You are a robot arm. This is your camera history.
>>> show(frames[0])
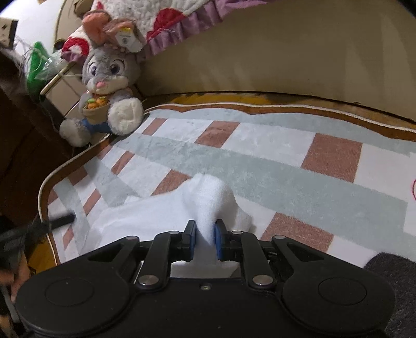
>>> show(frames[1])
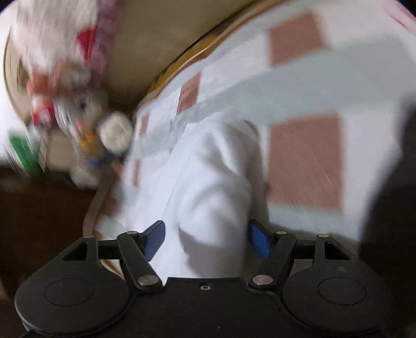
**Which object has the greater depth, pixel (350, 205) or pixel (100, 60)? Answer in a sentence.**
Pixel (100, 60) is further.

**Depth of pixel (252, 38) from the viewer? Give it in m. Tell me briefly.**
Roughly 0.191 metres from the viewpoint.

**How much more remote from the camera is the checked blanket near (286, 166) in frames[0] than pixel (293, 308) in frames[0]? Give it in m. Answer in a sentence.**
The checked blanket near (286, 166) in frames[0] is farther by 0.183 metres.

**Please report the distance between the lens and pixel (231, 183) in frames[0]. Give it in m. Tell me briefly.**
Somewhere near 0.253 metres.

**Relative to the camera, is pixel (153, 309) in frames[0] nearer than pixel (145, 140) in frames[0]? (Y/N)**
Y.

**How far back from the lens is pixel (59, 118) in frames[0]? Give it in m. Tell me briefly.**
Approximately 0.634 metres.

